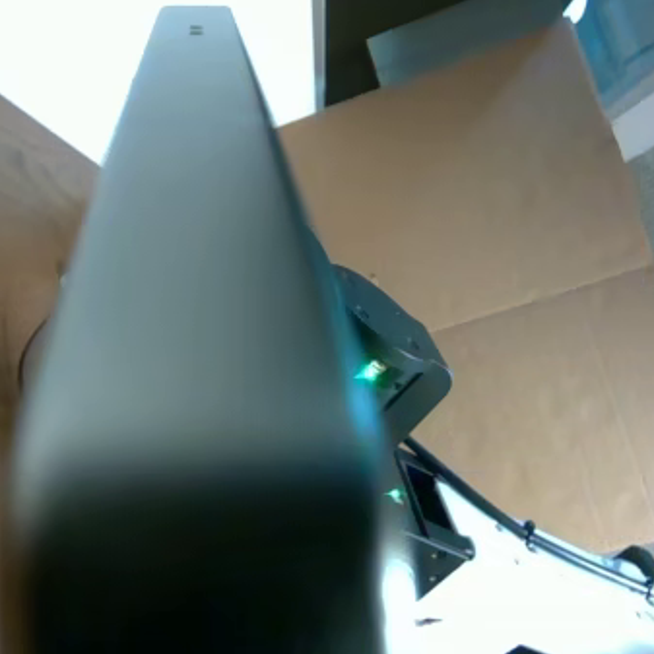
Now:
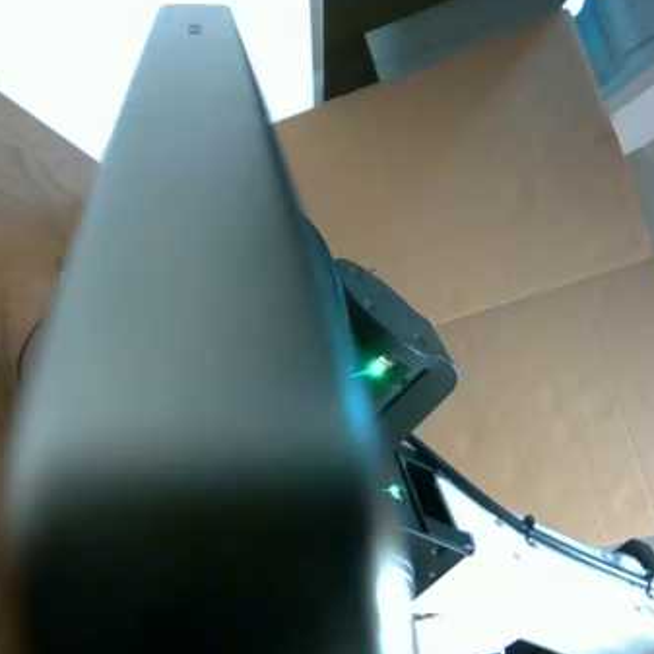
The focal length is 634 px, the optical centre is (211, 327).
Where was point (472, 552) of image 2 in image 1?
[472, 556]
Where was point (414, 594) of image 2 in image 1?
[417, 596]
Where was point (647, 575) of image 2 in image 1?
[647, 581]
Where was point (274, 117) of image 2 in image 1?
[277, 121]
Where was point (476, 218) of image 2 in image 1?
[477, 224]
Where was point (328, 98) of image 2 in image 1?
[330, 103]
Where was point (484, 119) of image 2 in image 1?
[485, 125]
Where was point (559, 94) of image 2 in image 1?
[560, 100]
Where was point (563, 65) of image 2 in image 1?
[564, 71]
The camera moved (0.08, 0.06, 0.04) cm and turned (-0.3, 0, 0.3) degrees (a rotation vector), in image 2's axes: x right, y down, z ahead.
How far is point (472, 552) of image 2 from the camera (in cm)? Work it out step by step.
Same point in image 1: (472, 556)
Lens distortion: small
With the camera's turn undone = (472, 556) rotated by (0.3, 0, -0.3) degrees = (473, 551)
Disparity in x = 473 - 472 = 1 px, too small to triangulate
Depth by eye ≈ 29.8 cm
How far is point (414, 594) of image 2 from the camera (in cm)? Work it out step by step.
Same point in image 1: (417, 596)
Lens distortion: small
With the camera's turn undone = (417, 596) rotated by (0.3, 0, -0.3) degrees = (418, 591)
Disparity in x = 418 - 414 = 4 px, too small to triangulate
Depth by eye ≈ 29.3 cm
